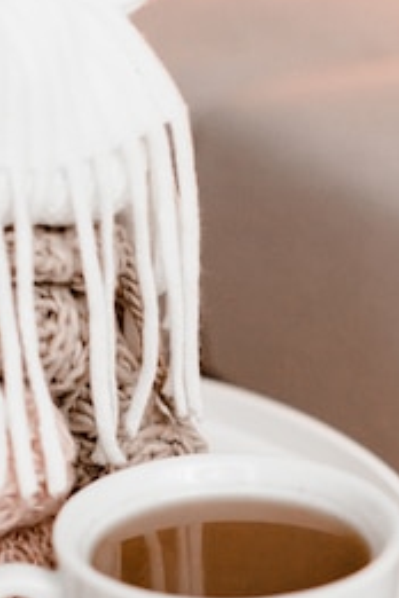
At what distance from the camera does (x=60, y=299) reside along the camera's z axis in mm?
484

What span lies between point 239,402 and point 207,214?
0.93 ft

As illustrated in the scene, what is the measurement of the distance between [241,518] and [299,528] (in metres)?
0.02

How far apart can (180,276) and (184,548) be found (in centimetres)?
11

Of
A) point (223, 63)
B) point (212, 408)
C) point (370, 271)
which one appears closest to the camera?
point (212, 408)

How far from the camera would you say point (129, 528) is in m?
0.44

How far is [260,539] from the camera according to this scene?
0.44 m

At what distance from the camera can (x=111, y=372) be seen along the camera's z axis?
1.60 feet

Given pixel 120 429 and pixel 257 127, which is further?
pixel 257 127

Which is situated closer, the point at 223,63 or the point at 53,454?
the point at 53,454

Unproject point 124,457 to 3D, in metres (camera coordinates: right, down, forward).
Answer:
(-0.02, 0.05, 0.50)

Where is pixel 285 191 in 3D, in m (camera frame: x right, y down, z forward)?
(0.05, -0.06, 0.84)

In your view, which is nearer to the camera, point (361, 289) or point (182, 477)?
point (182, 477)

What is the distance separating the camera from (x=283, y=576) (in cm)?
43

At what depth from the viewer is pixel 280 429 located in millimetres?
602

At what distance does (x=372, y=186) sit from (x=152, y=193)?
298mm

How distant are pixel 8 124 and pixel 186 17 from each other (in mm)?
575

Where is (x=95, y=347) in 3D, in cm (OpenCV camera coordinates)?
(-3, 1, 48)

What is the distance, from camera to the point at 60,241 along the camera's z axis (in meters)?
0.49

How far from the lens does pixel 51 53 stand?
46 cm

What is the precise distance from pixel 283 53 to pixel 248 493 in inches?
21.4

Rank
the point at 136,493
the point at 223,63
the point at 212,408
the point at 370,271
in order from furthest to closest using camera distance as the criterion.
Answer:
the point at 223,63 → the point at 370,271 → the point at 212,408 → the point at 136,493

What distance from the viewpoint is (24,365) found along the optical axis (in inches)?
18.7
